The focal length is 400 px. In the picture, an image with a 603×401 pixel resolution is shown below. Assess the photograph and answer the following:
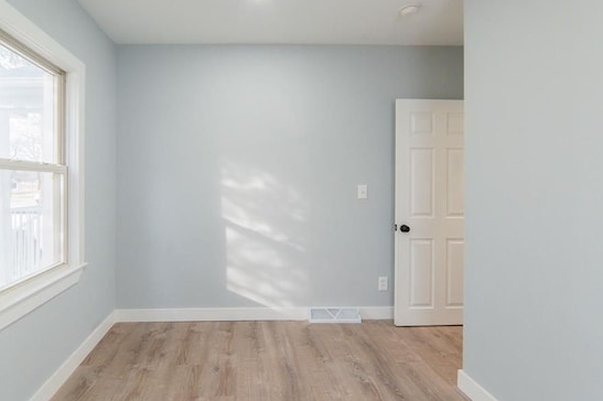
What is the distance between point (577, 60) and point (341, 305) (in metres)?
2.77

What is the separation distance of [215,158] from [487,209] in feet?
7.75

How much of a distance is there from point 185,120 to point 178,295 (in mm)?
1593

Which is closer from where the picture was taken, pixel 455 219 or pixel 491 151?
pixel 491 151

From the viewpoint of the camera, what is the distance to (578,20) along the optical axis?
1.59 m

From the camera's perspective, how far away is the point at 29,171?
7.61 feet

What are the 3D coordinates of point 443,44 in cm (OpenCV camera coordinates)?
(131, -143, 367)

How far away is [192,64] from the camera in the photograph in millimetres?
3640

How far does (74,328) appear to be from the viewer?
276 centimetres

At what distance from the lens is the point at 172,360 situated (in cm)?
286

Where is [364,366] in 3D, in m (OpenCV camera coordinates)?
(0.44, 1.15, 2.81)

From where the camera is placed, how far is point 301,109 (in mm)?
3685

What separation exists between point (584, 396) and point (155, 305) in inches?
127

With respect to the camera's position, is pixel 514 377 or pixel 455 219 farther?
pixel 455 219

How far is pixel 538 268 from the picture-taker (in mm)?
1825

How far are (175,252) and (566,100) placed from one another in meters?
3.15

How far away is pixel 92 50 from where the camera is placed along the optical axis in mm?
3049

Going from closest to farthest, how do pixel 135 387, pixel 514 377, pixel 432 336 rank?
pixel 514 377 → pixel 135 387 → pixel 432 336

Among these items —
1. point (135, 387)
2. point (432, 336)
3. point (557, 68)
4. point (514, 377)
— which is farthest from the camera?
point (432, 336)

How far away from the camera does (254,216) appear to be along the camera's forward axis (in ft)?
12.2

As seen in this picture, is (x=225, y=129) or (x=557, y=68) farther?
(x=225, y=129)

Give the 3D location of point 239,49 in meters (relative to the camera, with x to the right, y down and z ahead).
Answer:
(-0.56, -1.37, 3.64)

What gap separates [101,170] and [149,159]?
45 centimetres
